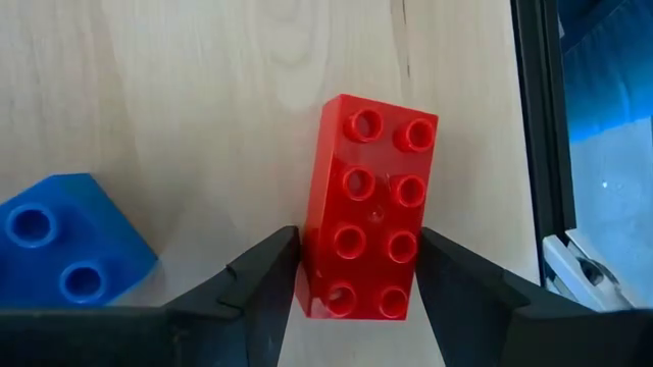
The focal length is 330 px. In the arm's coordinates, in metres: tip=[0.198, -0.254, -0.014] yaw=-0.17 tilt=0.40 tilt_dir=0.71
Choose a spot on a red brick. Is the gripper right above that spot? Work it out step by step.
Red brick: pixel (371, 207)
Where the gripper would land: (359, 244)
Gap right in the image ≈ -0.003 m
Gap up in the image ≈ 0.014 m
Image right, in the arm's axes = (cos(yaw), sin(yaw)) = (cos(-0.17), sin(-0.17)) = (0.986, -0.169)
Image up, in the arm's axes = (-sin(yaw), cos(yaw)) = (0.169, 0.986)
Move = gap right × image right + gap up × image up = -0.003 × (0.986, -0.169) + 0.014 × (0.169, 0.986) = (-0.001, 0.014) m
Goal = tip + move = (0.198, -0.254) + (-0.001, 0.014) = (0.197, -0.240) m
Distance to move = √((-0.001)² + 0.014²) = 0.014 m
Lined up (within 0.02 m)? 0.014 < 0.02, so yes
